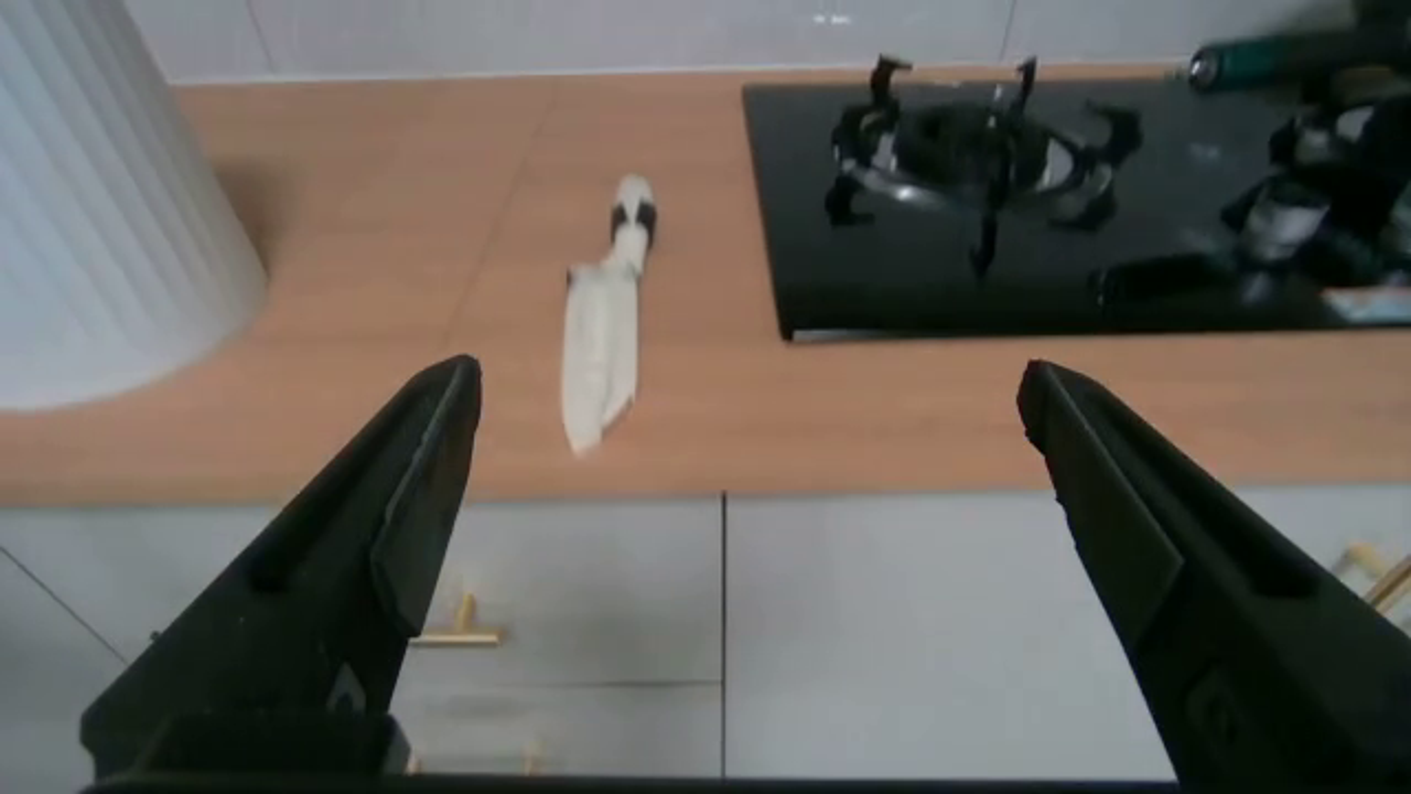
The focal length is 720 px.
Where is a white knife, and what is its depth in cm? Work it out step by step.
Position in the image: (600, 342)
Edges: (565, 310), (638, 318)
Apparent span = √((638 - 565)² + (318 - 310)²) = 73 px
Real span ≈ 4.3 cm
Depth = focal length · real span / apparent span = 720 · 4.3 / 73 = 42.4 cm
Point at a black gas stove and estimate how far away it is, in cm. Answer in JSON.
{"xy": [1059, 199], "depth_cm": 51.7}
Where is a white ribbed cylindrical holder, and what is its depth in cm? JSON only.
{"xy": [100, 210], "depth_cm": 34.6}
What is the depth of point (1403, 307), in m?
0.422
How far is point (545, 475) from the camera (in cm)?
33.3
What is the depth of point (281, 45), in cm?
75.4
